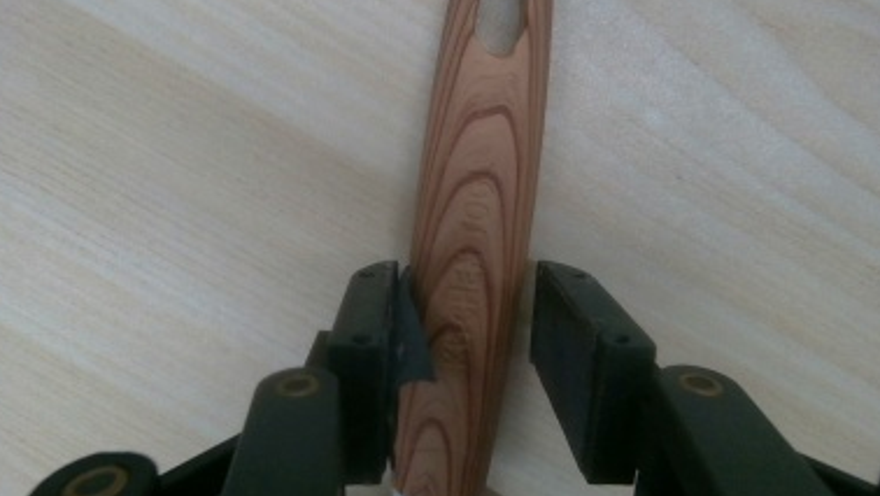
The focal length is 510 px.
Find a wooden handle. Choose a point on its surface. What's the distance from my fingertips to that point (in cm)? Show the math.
Where the fingertips would meet: pixel (460, 306), depth ≈ 11.2 cm
Wooden handle: pixel (487, 96), depth ≈ 10.0 cm
Forward = object depth - fingertip depth = 10.0 - 11.2 = -1.2 cm
Right of the fingertips ≈ 0.4 cm
Down from the fingertips ≈ -4.2 cm
Total distance = √(forward² + right² + down²) = √((-1.2)² + 0.4² + (-4.2)²) = 4.4 cm
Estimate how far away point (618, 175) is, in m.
0.11
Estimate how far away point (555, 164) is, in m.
0.11
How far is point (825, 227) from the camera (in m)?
0.11
